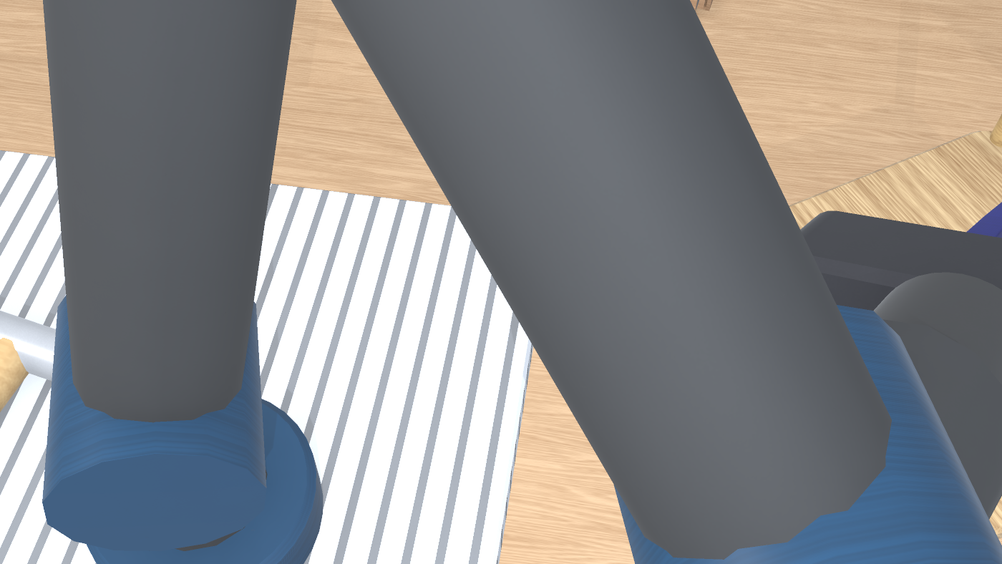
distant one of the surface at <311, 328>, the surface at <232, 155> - the surface at <311, 328>
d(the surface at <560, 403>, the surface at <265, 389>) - 108.9 cm
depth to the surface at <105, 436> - 39.2 cm
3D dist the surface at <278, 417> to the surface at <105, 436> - 14.4 cm
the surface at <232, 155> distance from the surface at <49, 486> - 17.7 cm
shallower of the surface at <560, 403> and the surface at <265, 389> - the surface at <265, 389>
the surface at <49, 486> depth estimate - 39.9 cm
